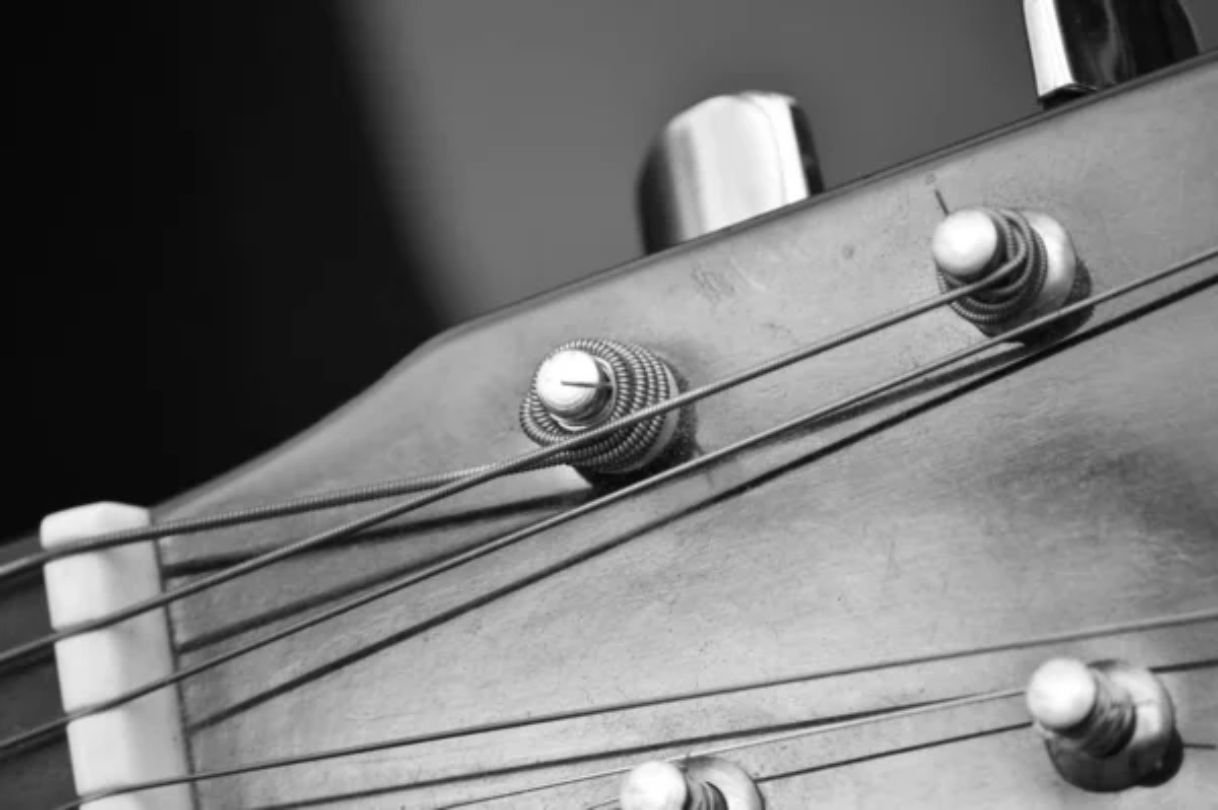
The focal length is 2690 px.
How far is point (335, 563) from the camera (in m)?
0.21
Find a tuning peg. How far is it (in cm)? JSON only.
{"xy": [725, 167], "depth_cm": 23.9}
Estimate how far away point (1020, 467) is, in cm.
19.3
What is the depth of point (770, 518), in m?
0.20
